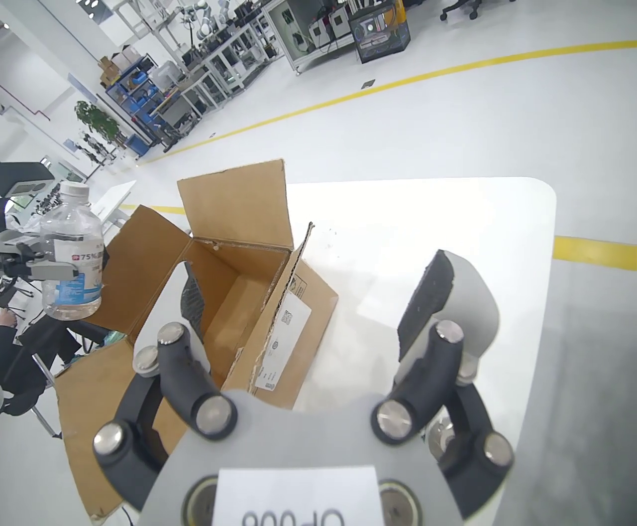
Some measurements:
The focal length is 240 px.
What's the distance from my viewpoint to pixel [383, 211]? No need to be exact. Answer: about 49 centimeters
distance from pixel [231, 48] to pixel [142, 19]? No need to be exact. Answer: about 180 centimeters
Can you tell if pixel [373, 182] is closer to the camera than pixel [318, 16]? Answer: yes
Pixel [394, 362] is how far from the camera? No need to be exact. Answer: about 34 centimeters
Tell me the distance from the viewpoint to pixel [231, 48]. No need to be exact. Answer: about 426 centimeters
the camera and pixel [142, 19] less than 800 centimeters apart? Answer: yes
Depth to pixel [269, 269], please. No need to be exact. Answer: about 47 centimeters
